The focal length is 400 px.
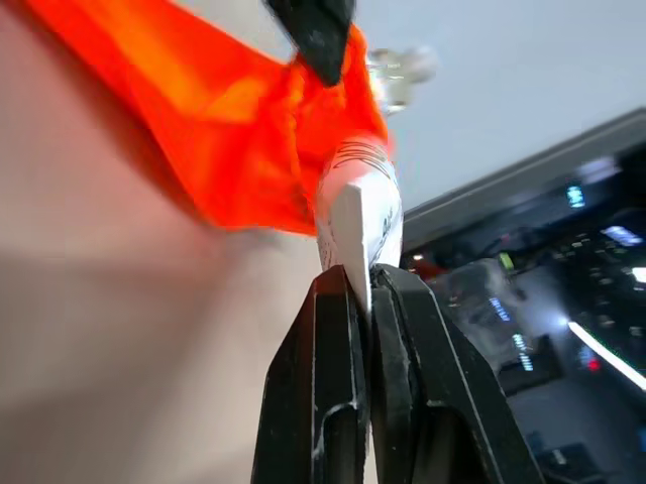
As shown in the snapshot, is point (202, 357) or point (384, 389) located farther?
point (202, 357)

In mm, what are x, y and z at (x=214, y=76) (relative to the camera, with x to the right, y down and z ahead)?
(-42, -67, 159)

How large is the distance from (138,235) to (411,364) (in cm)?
11.6

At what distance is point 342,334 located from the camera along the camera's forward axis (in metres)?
0.065

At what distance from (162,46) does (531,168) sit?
2.237 feet

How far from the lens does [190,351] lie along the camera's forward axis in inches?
5.56

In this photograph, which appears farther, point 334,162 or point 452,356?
point 334,162

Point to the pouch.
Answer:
(232, 132)

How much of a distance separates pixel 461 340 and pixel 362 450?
24 mm

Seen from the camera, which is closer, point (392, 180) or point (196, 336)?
point (392, 180)

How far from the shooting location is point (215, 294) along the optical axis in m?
0.171

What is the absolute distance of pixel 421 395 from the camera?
0.191 feet

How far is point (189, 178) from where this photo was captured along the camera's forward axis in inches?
6.63

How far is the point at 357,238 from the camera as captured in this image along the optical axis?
78 millimetres

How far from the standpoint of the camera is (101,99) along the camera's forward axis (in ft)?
0.508

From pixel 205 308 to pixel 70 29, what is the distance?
11.4 cm

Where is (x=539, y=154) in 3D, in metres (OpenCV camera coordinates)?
(0.384, -0.151, 0.687)

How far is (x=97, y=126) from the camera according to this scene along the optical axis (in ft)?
0.481
